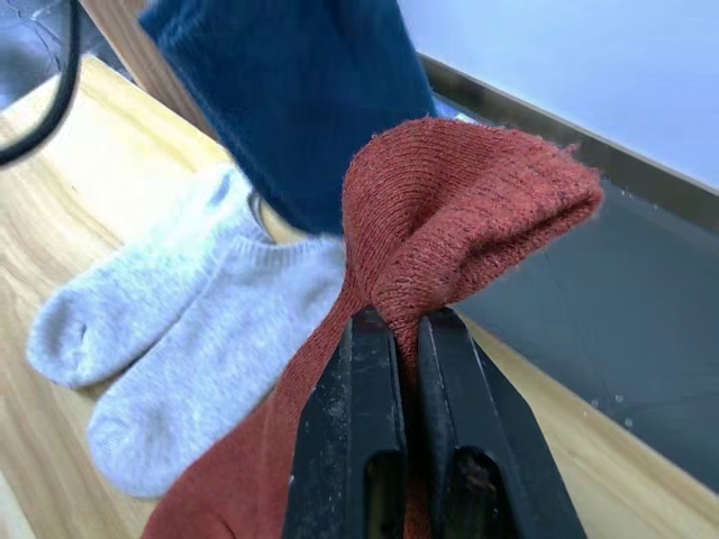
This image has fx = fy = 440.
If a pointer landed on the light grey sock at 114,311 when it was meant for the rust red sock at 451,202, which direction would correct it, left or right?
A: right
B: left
A: right
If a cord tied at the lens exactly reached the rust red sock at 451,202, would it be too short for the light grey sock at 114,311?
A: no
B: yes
B: yes
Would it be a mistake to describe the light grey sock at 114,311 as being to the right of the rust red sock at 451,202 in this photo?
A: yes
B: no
A: yes
